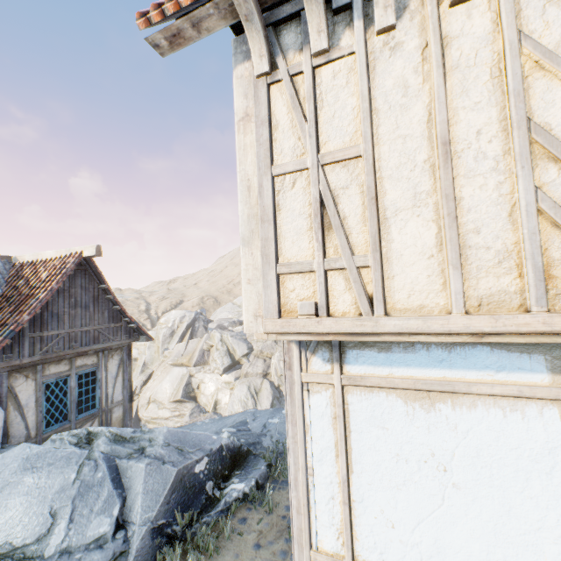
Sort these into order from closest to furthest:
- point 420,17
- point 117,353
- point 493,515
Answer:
point 420,17 → point 493,515 → point 117,353

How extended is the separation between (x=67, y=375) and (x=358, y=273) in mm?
9178

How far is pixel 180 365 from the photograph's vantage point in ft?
107

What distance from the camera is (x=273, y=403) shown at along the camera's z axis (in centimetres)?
2720

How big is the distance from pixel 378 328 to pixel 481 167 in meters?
1.35

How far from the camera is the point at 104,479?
16.9 ft

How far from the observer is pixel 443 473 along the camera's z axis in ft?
8.18

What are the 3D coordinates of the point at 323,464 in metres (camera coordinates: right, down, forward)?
(0.45, 1.90, 2.91)

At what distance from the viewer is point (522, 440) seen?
2.29 meters

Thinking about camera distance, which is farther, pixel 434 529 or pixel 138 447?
pixel 138 447

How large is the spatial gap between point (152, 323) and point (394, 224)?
53201 mm

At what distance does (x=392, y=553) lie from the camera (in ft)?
8.63

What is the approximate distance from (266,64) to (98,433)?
7795 millimetres

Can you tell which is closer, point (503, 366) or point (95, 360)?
point (503, 366)

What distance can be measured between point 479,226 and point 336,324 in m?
1.24

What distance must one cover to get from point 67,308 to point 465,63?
970 centimetres

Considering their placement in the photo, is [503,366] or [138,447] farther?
[138,447]

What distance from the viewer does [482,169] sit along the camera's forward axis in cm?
198

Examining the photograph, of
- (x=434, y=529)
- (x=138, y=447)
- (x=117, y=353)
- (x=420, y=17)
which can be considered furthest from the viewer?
(x=117, y=353)

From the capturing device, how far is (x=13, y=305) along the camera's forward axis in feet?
24.1

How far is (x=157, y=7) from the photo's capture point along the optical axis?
2.59m

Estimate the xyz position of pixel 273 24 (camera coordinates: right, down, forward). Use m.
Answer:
(-0.06, -2.39, 2.63)

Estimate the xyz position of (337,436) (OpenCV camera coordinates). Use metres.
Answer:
(0.58, 1.58, 2.86)
